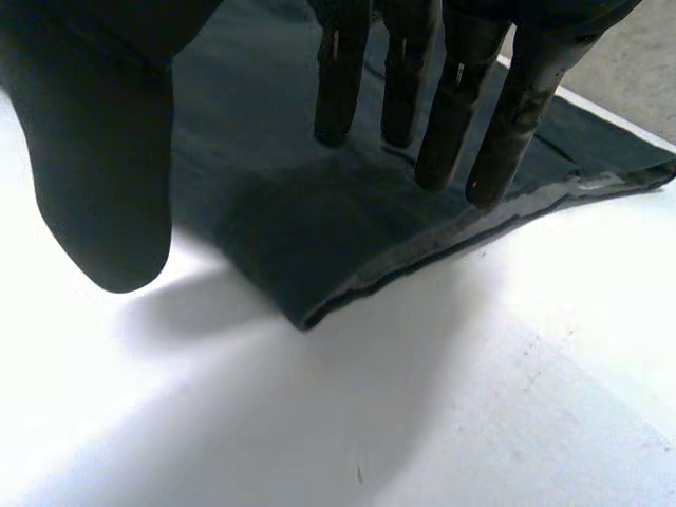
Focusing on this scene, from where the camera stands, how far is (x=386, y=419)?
0.121 metres

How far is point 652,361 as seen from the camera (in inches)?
6.76

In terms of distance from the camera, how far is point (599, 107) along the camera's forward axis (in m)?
0.582

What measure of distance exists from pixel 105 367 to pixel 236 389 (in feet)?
0.118

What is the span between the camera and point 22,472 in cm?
9.4

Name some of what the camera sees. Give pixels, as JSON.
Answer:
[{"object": "shorts", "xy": [318, 233]}]

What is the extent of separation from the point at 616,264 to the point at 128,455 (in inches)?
9.32

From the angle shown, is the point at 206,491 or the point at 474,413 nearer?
the point at 206,491

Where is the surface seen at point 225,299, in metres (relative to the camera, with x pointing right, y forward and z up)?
(-0.036, 0.137, -0.016)

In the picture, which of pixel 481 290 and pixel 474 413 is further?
pixel 481 290

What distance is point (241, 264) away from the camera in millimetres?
146

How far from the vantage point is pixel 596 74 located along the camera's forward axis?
0.573 m

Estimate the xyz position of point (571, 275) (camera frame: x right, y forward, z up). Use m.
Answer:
(0.116, 0.201, -0.012)

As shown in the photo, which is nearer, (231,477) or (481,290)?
(231,477)

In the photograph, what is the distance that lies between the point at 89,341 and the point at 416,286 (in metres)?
0.113

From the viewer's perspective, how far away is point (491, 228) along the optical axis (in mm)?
211

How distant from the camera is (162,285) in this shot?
0.134m

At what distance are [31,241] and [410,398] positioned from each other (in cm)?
13.2
